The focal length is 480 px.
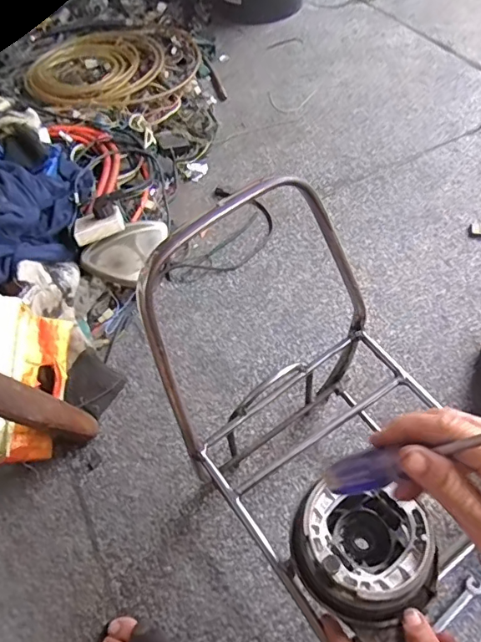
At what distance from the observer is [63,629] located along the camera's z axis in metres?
0.609

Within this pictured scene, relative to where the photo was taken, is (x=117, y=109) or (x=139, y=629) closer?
(x=139, y=629)

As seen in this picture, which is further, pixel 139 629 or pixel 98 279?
pixel 98 279

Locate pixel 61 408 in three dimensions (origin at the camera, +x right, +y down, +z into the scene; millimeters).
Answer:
(-255, 124, 687)

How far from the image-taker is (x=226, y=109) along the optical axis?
1247 mm

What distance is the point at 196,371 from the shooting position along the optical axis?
80.8cm

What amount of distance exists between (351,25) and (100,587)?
1.556 m

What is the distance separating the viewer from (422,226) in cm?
95.3

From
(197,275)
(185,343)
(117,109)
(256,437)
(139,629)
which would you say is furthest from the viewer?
(117,109)

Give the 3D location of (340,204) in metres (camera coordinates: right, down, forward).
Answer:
(0.206, -0.241, 1.000)

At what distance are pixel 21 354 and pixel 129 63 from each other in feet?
3.185

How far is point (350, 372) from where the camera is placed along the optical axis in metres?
0.788

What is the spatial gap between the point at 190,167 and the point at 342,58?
58.5cm

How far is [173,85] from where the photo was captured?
1.274 m

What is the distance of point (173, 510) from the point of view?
683 millimetres

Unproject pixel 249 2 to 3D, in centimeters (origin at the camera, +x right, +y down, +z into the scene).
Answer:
(2.7, -97.0, 147.2)

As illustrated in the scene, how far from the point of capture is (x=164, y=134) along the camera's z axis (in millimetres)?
1139

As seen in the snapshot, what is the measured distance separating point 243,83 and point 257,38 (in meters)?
0.258

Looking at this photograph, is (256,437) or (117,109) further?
(117,109)

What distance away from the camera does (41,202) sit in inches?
34.96

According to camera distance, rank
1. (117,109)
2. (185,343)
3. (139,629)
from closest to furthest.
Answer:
1. (139,629)
2. (185,343)
3. (117,109)

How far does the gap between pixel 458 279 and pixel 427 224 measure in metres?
0.146

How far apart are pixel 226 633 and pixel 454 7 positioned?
1.712 metres
